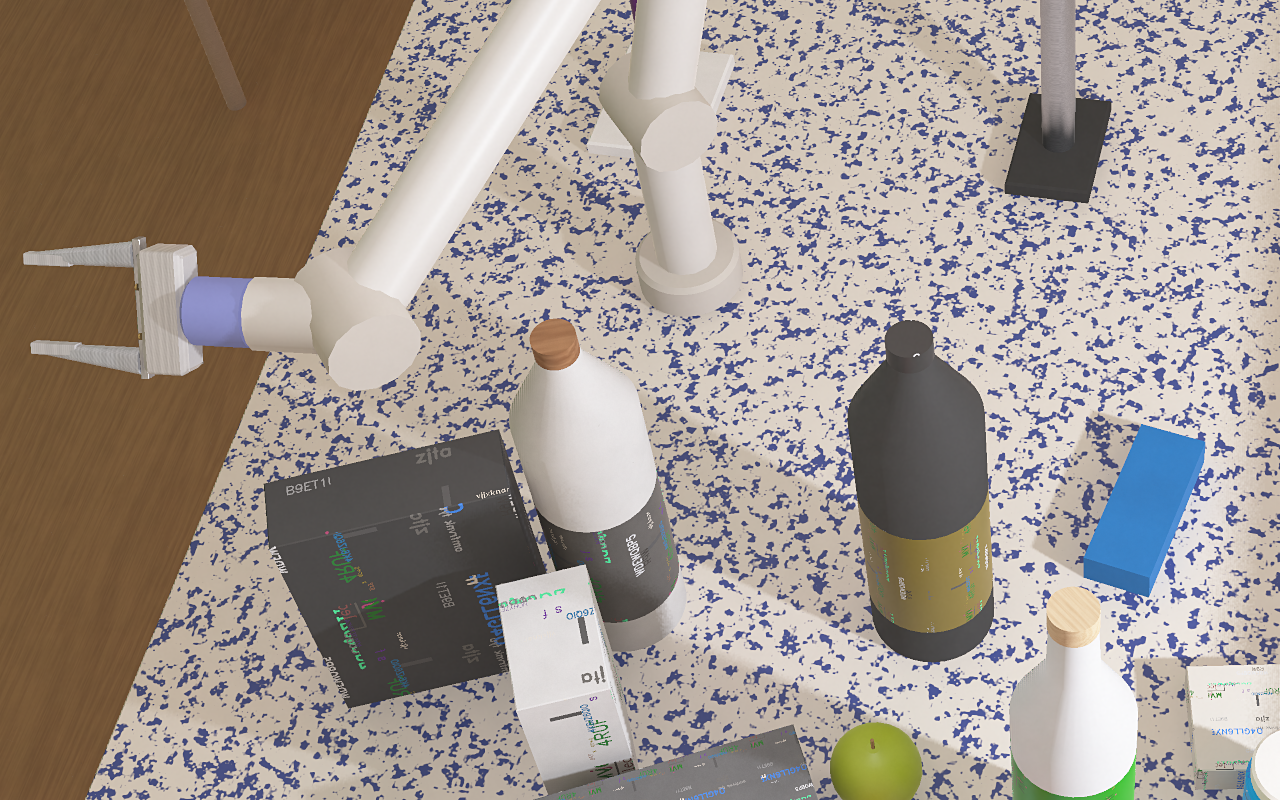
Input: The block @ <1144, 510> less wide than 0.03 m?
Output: no
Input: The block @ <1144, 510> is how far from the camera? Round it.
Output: 1.6 m
